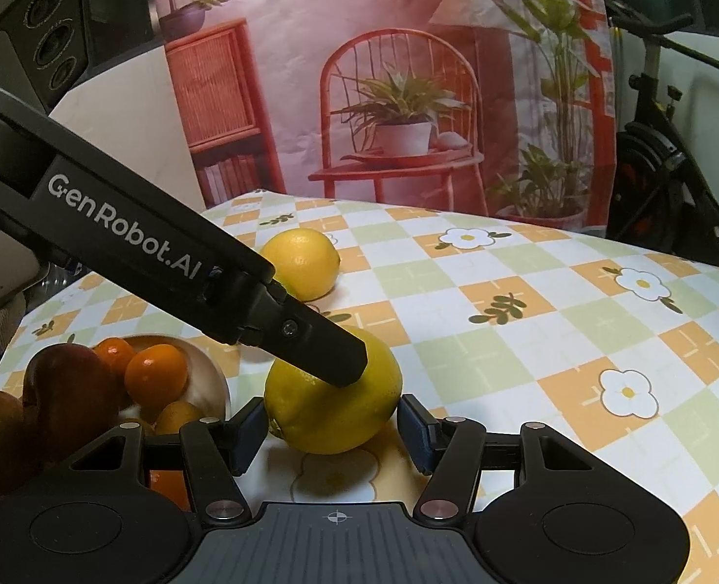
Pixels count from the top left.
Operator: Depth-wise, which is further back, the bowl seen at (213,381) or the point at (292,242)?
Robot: The point at (292,242), by depth.
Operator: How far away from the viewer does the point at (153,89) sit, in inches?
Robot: About 36.0in.
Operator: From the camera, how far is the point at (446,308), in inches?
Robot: The point at (446,308) sits about 10.0in away.
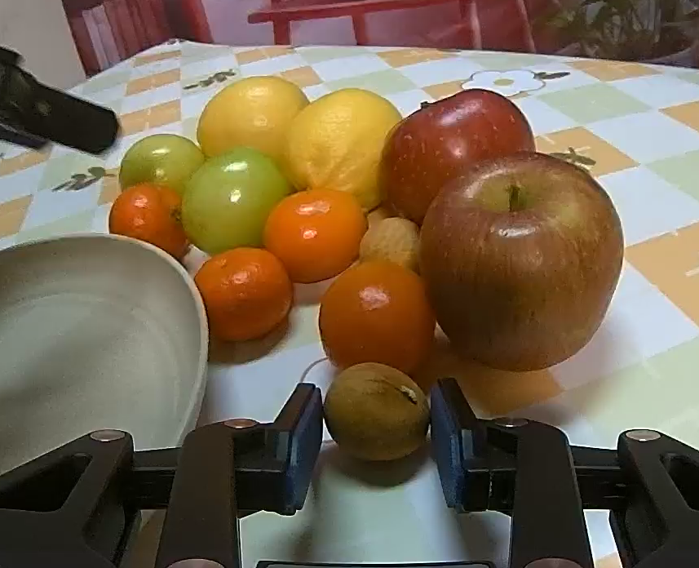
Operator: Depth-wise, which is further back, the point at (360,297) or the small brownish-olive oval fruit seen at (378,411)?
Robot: The point at (360,297), by depth.
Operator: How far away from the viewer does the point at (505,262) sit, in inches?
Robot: About 6.2in.
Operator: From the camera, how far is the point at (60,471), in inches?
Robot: The point at (60,471) sits about 3.2in away.
